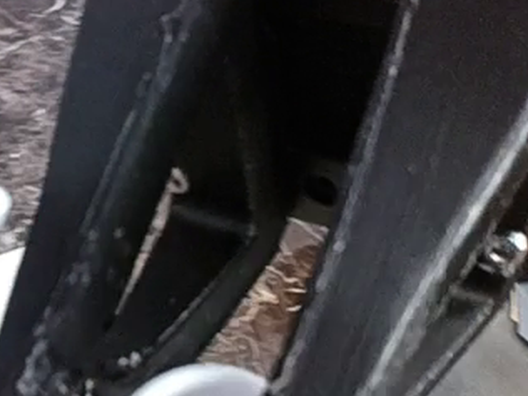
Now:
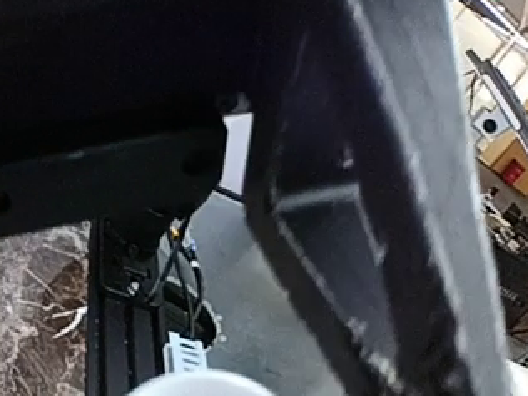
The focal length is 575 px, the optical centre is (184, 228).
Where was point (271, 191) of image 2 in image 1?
moved
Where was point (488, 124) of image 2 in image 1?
out of view
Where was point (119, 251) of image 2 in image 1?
hidden
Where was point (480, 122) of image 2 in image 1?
out of view
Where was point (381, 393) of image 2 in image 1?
on the gripper
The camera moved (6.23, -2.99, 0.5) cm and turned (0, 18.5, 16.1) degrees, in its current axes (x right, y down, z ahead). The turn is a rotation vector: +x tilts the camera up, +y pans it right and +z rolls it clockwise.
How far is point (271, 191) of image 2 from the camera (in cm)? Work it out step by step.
Same point in image 1: it moved, so can't triangulate
Depth ≈ 9.6 cm
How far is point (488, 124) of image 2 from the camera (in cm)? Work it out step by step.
Same point in image 1: out of view, so can't triangulate
Depth ≈ 80.9 cm
